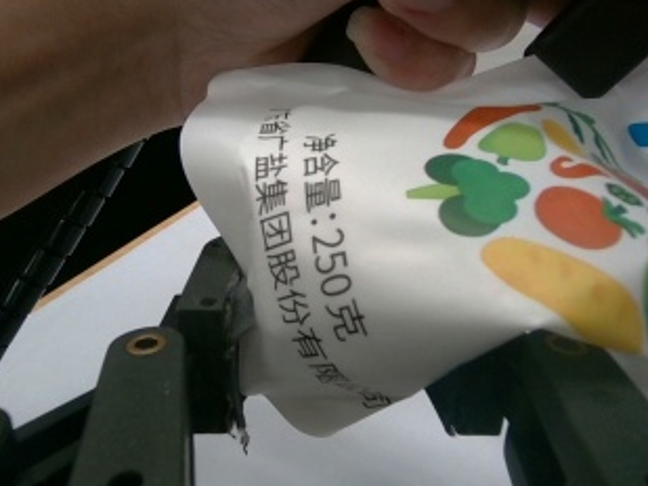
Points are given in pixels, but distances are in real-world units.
1. How far off is the spot at (210, 185) from the spot at (430, 229)? Answer in a sentence.
The spot at (430, 229) and the spot at (210, 185) sit about 4.2 cm from each other.
2. Tell me how far into the scene the spot at (393, 317) sits, measured from the camera. Answer in a sentence.
Seen from the camera, the spot at (393, 317) lies at a depth of 7.7 cm.
3. When you look at this photo, can you tell me which of the two, the spot at (282, 464) or the spot at (498, 26), is positioned farther away from the camera that took it? Answer in a sentence.
Of the spot at (282, 464) and the spot at (498, 26), the one with the larger depth is the spot at (282, 464).
4. Distance, the spot at (393, 317) to the spot at (244, 277)? Answer in a sentence.
The spot at (393, 317) and the spot at (244, 277) are 3.0 cm apart.
5. From the spot at (498, 26), how far is the spot at (282, 464)? Answer in a sentence.
A straight line from the spot at (498, 26) to the spot at (282, 464) would be 20.1 cm long.
